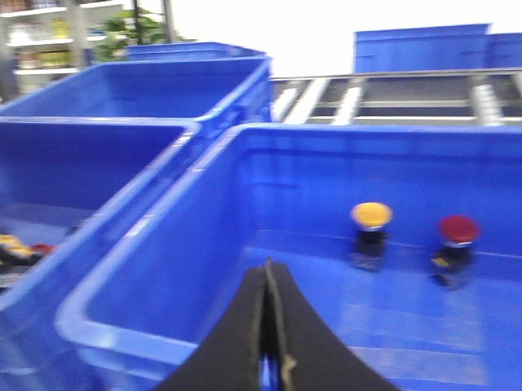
How wide does the yellow button at 370,215 measure?
[A] 4 centimeters
[B] 1 centimeter
[C] 2 centimeters
[D] 8 centimeters
[A]
Guess how far the yellow button at 370,215 is from the lens.
[A] 5 centimeters
[B] 21 centimeters
[C] 11 centimeters
[D] 42 centimeters
[D]
From the camera, how far is the red button at 459,228?
[A] 62 centimeters
[B] 25 centimeters
[C] 39 centimeters
[D] 16 centimeters
[C]
Can you tell how far the crate at 446,46 is from the camera?
[A] 48 centimeters
[B] 101 centimeters
[B]
